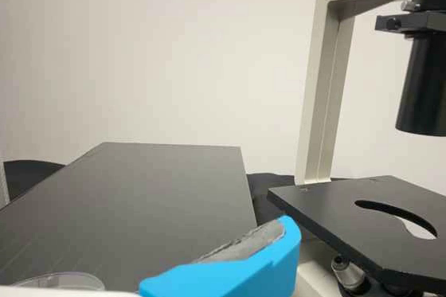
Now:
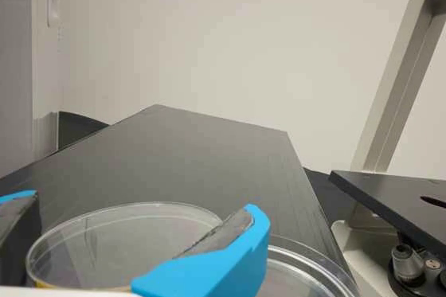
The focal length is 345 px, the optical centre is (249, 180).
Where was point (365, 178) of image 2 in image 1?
[303, 192]
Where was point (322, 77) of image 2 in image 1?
[274, 83]
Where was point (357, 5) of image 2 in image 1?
[293, 9]
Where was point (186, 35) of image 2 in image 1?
[132, 63]
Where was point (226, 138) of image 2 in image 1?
[172, 168]
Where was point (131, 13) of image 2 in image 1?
[73, 50]
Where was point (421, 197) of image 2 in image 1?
[356, 203]
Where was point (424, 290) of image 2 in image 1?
[370, 296]
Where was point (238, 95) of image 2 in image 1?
[195, 113]
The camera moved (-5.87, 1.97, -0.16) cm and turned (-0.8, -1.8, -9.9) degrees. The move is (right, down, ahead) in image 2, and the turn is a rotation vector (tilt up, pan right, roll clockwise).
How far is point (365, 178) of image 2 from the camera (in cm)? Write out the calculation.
Same point in image 1: (303, 192)
Lens distortion: small
Corrected for the turn = (303, 192) rotated by (0.8, 1.8, 9.9) degrees = (312, 197)
Disparity in x = 312 - 365 = -53 px
Pixels from centre = 312 - 249 = 63 px
Depth = (focal length * move right - pixels from centre * move ahead) / disparity = (345 * (-5.87) - 63 * (-0.16)) / (-53) = (-2025.15 - (-10.08)) / (-53) = -2015.07 / (-53) = 38.0 cm
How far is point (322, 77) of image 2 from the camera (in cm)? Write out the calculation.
Same point in image 1: (274, 83)
Lens distortion: small
Corrected for the turn = (274, 83) rotated by (0.8, 1.8, 9.9) degrees = (302, 84)
Disparity in x = 302 - 322 = -20 px
Pixels from centre = 302 - 249 = 53 px
Depth = (focal length * move right - pixels from centre * move ahead) / disparity = (345 * (-5.87) - 53 * (-0.16)) / (-20) = (-2025.15 - (-8.48)) / (-20) = -2016.67 / (-20) = 100.8 cm
